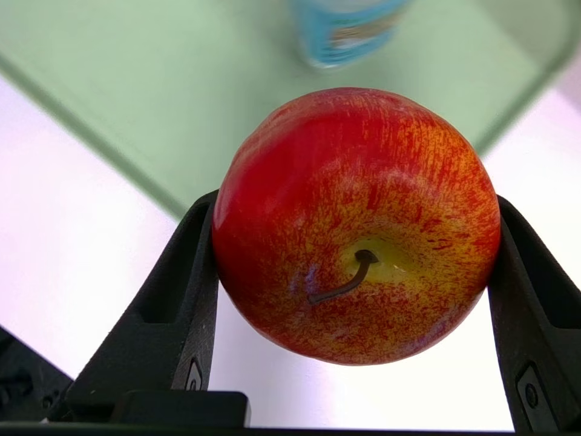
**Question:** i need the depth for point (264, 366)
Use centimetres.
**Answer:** 27.8cm

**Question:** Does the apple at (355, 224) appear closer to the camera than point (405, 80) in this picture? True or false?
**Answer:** true

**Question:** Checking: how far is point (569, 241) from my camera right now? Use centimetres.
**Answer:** 25.8cm

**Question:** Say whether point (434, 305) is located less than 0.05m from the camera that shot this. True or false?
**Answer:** false

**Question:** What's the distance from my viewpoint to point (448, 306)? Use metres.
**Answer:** 0.096m

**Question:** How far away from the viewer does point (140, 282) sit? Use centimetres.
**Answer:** 27.3cm

